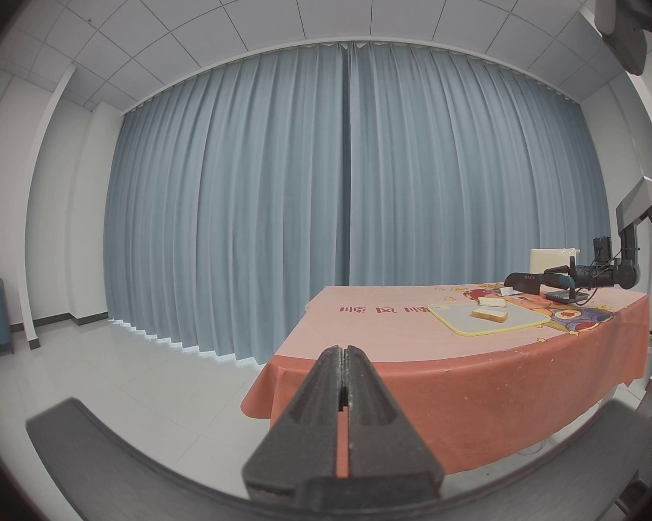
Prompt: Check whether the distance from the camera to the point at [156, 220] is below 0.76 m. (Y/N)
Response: N.

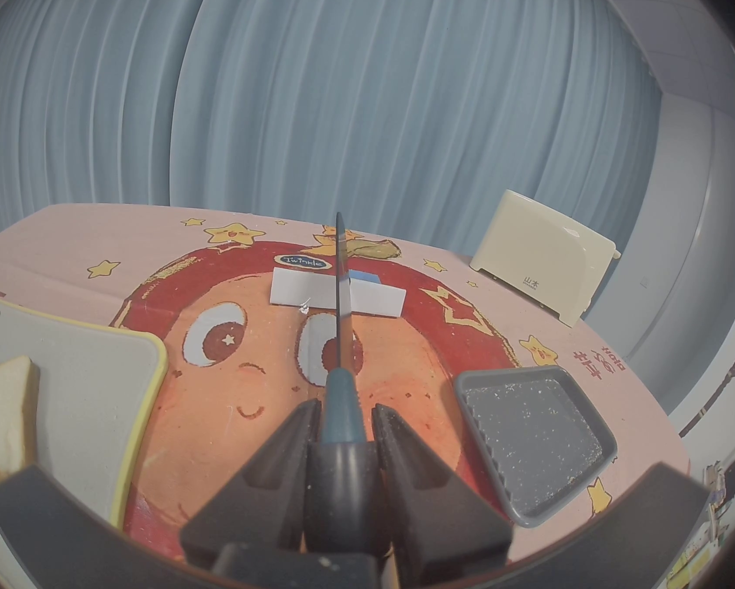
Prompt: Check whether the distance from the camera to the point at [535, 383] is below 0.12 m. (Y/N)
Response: N.

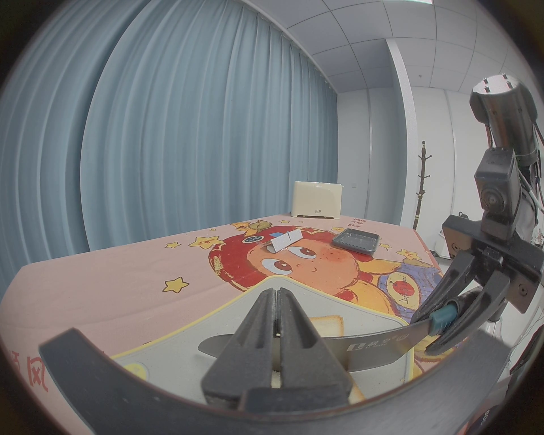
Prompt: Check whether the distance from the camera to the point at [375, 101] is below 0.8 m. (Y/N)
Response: N.

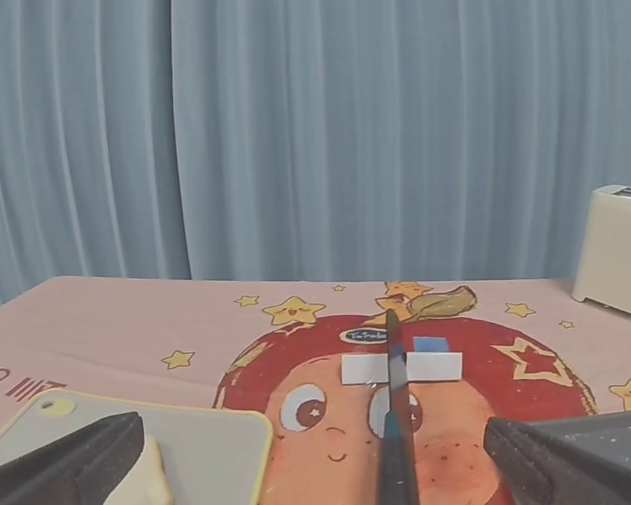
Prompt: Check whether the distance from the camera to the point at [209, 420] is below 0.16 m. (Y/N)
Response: N.

